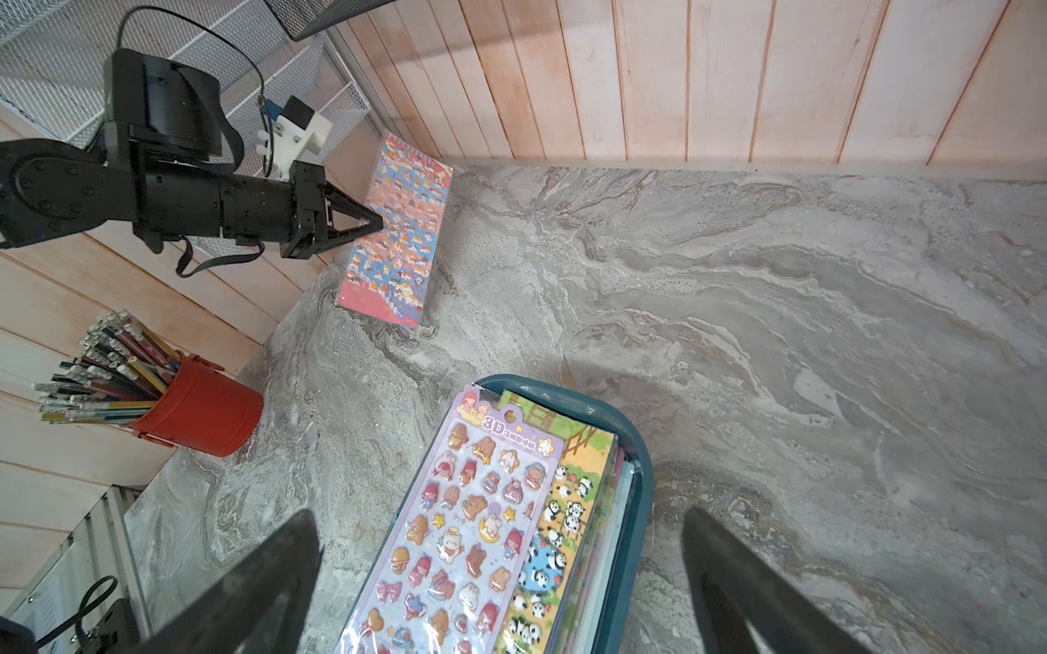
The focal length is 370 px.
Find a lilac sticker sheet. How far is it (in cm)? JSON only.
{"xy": [434, 598], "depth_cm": 24.4}
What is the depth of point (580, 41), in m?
0.437
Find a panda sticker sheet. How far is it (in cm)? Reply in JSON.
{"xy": [590, 446], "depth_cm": 26.5}
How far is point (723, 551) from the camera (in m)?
0.080
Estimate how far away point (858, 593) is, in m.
0.212
